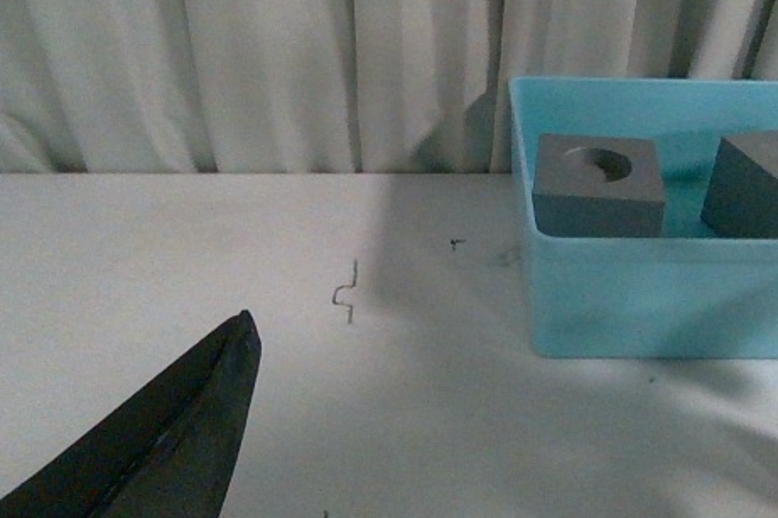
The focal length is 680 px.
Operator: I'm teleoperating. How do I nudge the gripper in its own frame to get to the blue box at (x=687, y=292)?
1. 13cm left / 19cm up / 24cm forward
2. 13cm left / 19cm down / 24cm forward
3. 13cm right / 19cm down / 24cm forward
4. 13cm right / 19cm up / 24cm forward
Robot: 3
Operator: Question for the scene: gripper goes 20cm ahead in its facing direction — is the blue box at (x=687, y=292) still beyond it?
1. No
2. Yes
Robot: 2
